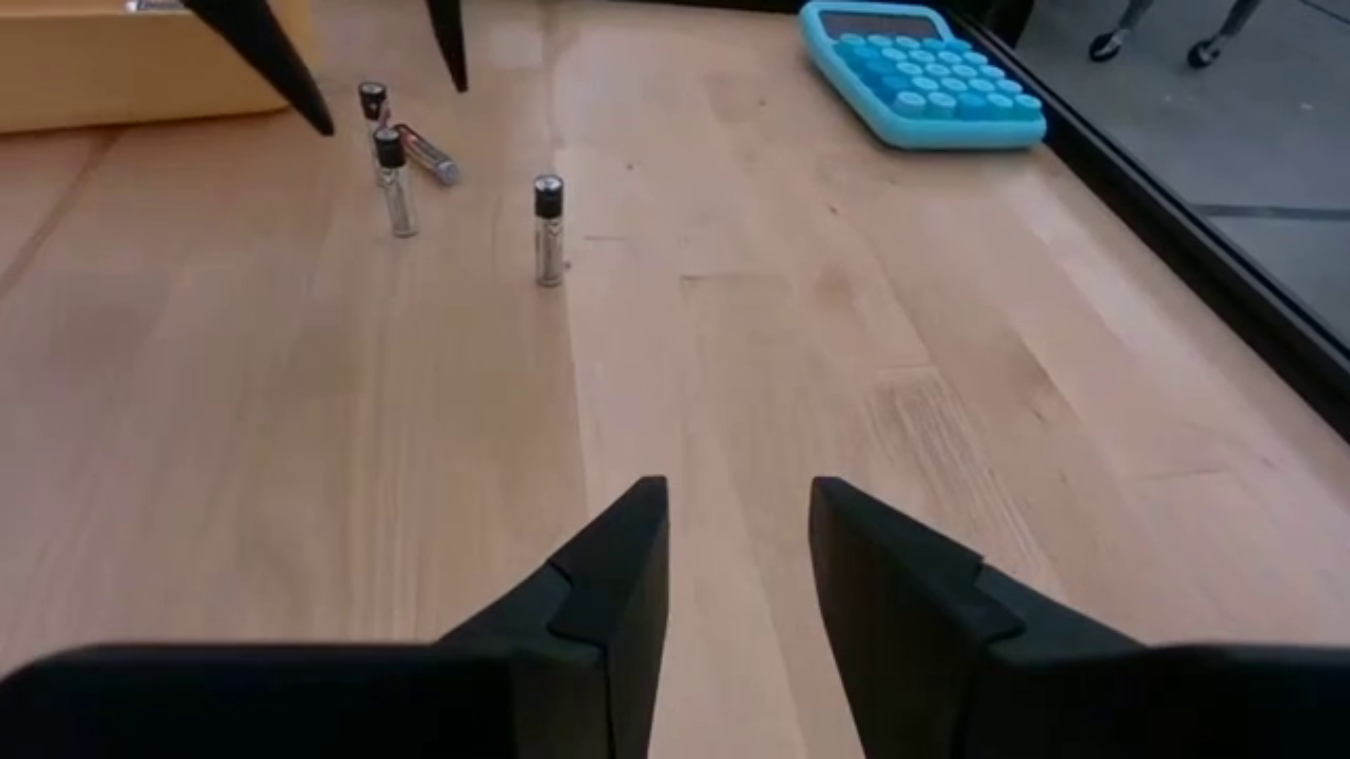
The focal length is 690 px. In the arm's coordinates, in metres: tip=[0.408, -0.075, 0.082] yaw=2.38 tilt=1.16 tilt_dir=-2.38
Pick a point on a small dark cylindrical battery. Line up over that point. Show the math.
Small dark cylindrical battery: pixel (551, 264)
Where the gripper would land: (682, 704)
Gap right in the image ≈ -0.053 m
Gap up in the image ≈ 0.153 m
Image right, in the arm's axes = (cos(yaw), sin(yaw)) = (cos(2.38), sin(2.38)) = (-0.724, 0.690)
Image up, in the arm's axes = (-sin(yaw), cos(yaw)) = (-0.690, -0.724)
Move = gap right × image right + gap up × image up = -0.053 × (-0.724, 0.690) + 0.153 × (-0.690, -0.724) = (-0.067, -0.147) m
Goal = tip + move = (0.408, -0.075) + (-0.067, -0.147) = (0.341, -0.222) m
Distance to move = √((-0.067)² + (-0.147)²) = 0.162 m
Lined up before the move (within 0.02 m)? 0.162 ≥ 0.02, so no
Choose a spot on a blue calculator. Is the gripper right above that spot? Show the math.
Blue calculator: pixel (935, 98)
Where the gripper would land: (682, 704)
Gap right in the image ≈ 0.134 m
Gap up in the image ≈ 0.310 m
Image right, in the arm's axes = (cos(yaw), sin(yaw)) = (cos(2.38), sin(2.38)) = (-0.724, 0.690)
Image up, in the arm's axes = (-sin(yaw), cos(yaw)) = (-0.690, -0.724)
Move = gap right × image right + gap up × image up = 0.134 × (-0.724, 0.690) + 0.310 × (-0.690, -0.724) = (-0.311, -0.132) m
Goal = tip + move = (0.408, -0.075) + (-0.311, -0.132) = (0.097, -0.207) m
Distance to move = √((-0.311)² + (-0.132)²) = 0.338 m
Lined up (within 0.02 m)? 0.338 ≥ 0.02, so no
